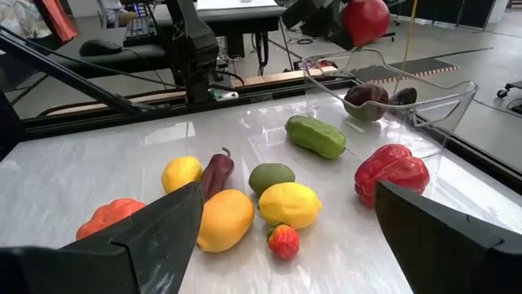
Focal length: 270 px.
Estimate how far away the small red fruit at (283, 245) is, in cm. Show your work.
Real span ≈ 3.2 cm
Opposite edges: (283, 224), (283, 258)
Span in pixels = 258 - 224 = 34 px
Depth = focal length × real span / span in pixels = 270 × 3.2 / 34 = 25.4 cm
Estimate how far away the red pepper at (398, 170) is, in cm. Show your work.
Real span ≈ 7.8 cm
Opposite edges: (355, 183), (423, 163)
Span in pixels = √((423 - 355)² + (183 - 163)²) = 71 px
Depth = focal length × real span / span in pixels = 270 × 7.8 / 71 = 29.7 cm
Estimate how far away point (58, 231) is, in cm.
32.9
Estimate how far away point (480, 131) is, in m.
2.17
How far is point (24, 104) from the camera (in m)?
2.65
